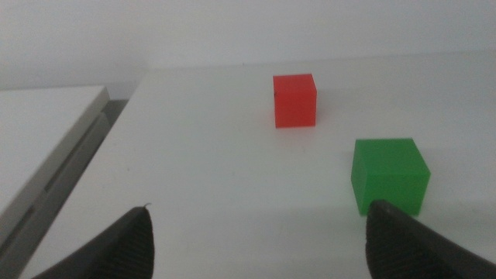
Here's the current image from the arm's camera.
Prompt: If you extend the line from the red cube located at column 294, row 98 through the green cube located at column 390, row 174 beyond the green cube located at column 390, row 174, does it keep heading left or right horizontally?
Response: right

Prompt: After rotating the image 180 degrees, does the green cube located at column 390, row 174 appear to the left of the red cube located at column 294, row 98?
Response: yes

